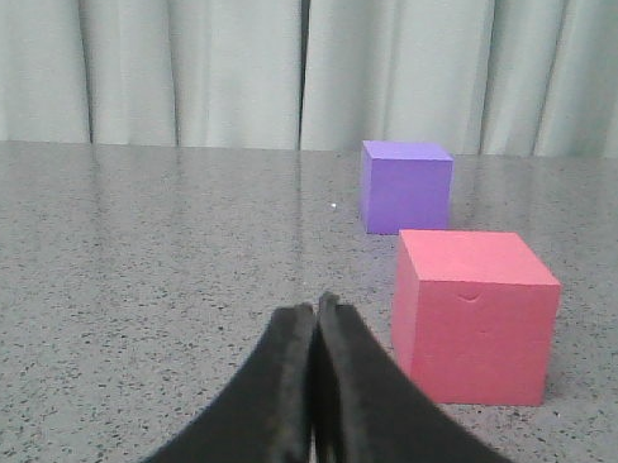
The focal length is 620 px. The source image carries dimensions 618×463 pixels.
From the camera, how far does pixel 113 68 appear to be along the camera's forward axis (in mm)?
696

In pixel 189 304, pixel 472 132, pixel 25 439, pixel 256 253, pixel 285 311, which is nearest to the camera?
pixel 285 311

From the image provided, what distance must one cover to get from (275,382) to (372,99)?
66.4cm

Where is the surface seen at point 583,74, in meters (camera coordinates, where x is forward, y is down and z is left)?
(0.698, -0.178, -0.310)

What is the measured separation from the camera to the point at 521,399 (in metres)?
0.28

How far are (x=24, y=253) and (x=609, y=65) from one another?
0.63m

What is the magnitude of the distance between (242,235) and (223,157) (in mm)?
241

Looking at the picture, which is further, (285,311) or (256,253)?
(256,253)

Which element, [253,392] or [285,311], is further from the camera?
[285,311]

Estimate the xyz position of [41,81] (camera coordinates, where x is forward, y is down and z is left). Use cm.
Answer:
(68.7, -16.6, 29.6)

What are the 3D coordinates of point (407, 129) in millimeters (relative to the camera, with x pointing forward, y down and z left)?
(719, -119, -115)

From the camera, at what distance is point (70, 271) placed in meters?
0.40

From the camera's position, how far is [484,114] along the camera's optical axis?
726mm

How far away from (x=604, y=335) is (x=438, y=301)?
13.3 cm

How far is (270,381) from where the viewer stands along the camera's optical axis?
0.09 metres

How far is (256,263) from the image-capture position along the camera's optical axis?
16.40 inches

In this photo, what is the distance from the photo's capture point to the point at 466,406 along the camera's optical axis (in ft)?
0.92

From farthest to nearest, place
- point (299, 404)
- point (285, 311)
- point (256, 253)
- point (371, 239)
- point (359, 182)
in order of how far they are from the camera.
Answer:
point (359, 182), point (371, 239), point (256, 253), point (285, 311), point (299, 404)

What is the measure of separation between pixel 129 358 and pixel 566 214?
0.39m

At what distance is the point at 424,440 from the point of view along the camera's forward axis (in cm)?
7.3

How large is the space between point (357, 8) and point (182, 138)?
24.9 cm

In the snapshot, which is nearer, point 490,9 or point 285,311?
point 285,311

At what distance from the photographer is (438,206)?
46.8 cm
